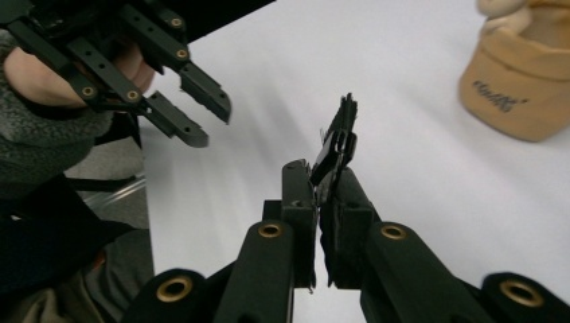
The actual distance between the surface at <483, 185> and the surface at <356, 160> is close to 92 millimetres.
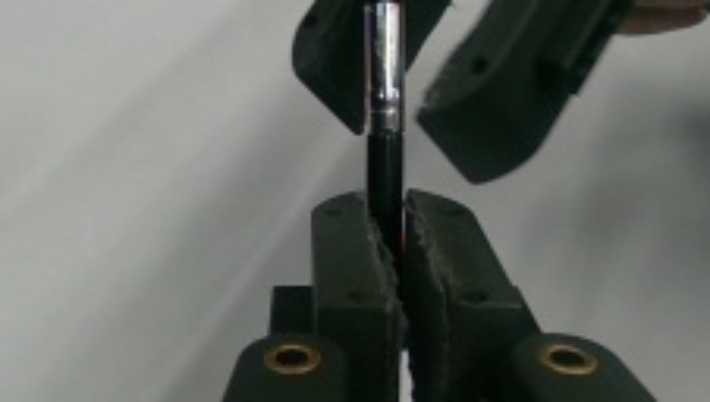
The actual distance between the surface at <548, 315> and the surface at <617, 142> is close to 98 millimetres.
